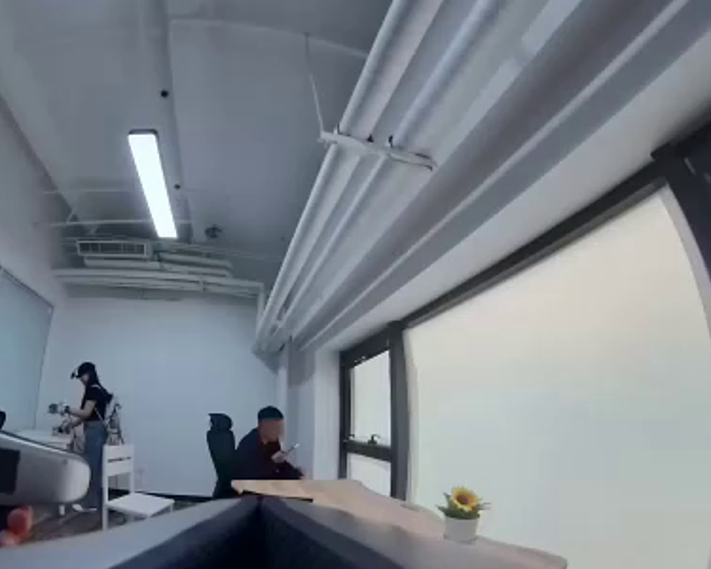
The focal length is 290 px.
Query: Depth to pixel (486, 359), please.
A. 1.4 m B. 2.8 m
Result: A
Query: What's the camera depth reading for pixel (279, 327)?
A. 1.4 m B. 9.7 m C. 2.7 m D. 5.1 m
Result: C
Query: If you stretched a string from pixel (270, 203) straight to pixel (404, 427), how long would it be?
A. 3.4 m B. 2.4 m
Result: B
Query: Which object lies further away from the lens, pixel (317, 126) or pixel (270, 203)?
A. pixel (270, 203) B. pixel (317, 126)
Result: A
